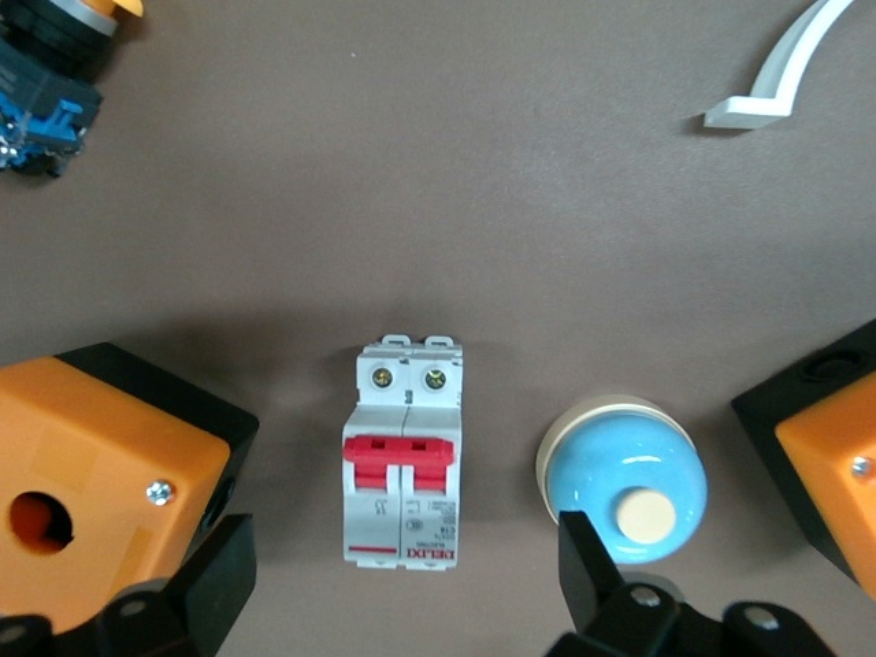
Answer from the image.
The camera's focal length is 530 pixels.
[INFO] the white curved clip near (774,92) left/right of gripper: right
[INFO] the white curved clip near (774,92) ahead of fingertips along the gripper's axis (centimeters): 3.5
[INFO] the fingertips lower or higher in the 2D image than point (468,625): higher
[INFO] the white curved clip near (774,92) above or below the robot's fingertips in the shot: above
